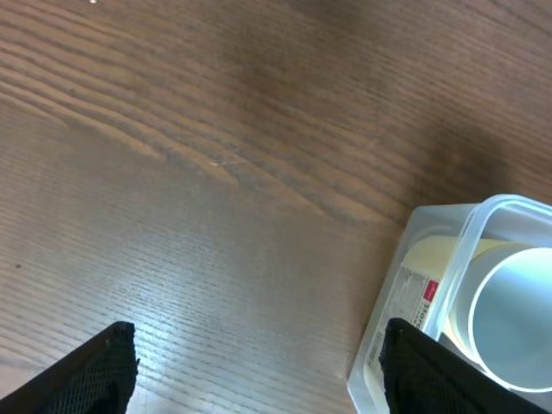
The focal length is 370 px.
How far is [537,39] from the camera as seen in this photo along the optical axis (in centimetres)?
31.6

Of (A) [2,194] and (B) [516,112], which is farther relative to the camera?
(B) [516,112]

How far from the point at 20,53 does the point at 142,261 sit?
180 millimetres

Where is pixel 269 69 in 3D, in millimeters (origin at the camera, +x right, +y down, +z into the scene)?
(-5, -106, 288)

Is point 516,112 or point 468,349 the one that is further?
point 516,112

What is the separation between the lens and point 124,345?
0.088 m

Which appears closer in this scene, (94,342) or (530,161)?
(94,342)

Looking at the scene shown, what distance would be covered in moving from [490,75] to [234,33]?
0.209 m

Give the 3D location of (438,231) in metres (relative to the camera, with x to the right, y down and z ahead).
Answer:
(0.107, 0.016, 0.255)

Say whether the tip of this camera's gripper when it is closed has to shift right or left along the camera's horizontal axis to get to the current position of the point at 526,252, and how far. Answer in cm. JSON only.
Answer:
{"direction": "right", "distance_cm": 13.5}

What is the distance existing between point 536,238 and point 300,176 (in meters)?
0.161

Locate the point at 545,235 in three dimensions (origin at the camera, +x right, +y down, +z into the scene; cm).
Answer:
(16.3, 1.7, 23.7)

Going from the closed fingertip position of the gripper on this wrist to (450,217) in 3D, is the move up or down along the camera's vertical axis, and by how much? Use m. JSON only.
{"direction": "up", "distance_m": 0.027}

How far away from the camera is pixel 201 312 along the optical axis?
0.950 ft

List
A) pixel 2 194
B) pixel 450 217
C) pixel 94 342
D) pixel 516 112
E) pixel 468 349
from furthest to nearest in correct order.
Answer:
pixel 516 112
pixel 2 194
pixel 450 217
pixel 468 349
pixel 94 342

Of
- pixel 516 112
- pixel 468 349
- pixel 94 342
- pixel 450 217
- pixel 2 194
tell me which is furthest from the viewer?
pixel 516 112

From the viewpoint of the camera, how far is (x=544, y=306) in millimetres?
236

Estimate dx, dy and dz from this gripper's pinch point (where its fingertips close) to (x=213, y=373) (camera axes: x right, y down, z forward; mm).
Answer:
(-43, 98, 198)

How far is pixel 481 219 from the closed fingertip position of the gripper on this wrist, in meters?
0.168

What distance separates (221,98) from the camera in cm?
28.4

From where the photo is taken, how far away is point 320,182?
0.975 ft

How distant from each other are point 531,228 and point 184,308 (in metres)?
0.240

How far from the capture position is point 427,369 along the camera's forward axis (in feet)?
0.250

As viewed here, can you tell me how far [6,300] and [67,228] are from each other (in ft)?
0.239

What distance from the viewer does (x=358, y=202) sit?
0.302m

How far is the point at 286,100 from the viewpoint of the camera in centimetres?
29.1

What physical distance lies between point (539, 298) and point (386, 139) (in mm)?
147
